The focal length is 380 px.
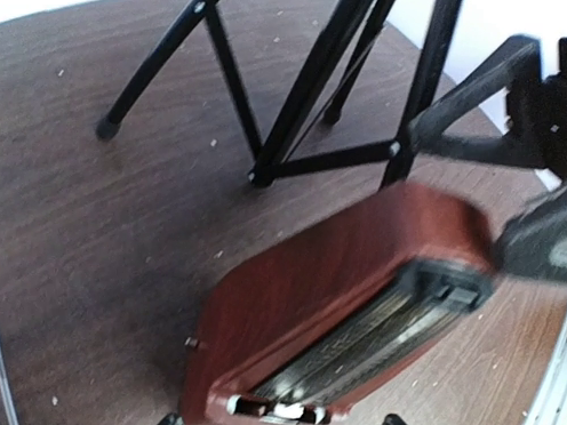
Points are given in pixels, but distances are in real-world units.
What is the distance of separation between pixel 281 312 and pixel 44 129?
283mm

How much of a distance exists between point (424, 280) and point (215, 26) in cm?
20.4

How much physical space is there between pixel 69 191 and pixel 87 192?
15 millimetres

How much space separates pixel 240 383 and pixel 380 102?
424 mm

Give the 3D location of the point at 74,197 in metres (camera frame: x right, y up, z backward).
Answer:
(-0.162, 0.014, -0.270)

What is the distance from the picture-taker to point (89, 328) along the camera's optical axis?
225mm

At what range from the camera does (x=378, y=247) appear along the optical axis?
10.2 cm

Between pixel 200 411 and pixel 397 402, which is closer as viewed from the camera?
pixel 200 411

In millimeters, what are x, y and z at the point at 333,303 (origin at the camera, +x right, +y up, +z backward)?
(15, -26, -110)

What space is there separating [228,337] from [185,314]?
0.092m

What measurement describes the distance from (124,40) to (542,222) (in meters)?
0.439

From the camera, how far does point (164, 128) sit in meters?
0.338

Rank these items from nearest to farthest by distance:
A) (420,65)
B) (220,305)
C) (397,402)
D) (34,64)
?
(420,65)
(220,305)
(397,402)
(34,64)

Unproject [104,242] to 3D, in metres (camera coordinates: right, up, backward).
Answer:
(-0.131, -0.021, -0.261)

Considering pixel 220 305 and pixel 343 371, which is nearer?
pixel 343 371

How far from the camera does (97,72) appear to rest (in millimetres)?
347

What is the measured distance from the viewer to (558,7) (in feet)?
1.576

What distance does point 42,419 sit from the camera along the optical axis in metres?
0.182

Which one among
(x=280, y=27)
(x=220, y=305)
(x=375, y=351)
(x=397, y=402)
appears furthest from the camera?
(x=280, y=27)

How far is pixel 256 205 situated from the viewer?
0.328 m

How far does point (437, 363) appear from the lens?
0.307 meters

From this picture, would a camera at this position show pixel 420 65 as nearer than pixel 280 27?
Yes

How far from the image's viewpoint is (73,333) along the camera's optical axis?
0.219m
